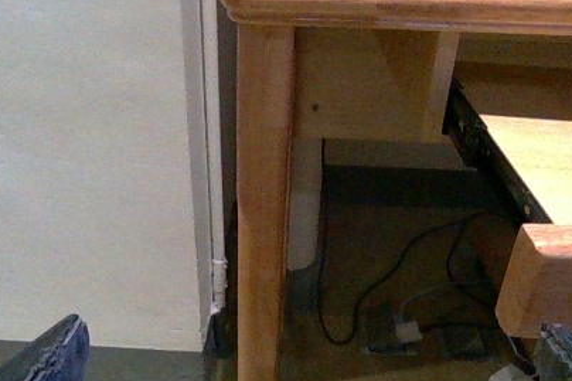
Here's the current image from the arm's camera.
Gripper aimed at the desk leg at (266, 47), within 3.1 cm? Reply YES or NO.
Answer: YES.
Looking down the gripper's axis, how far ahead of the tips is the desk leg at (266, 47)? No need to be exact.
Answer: 29 cm.
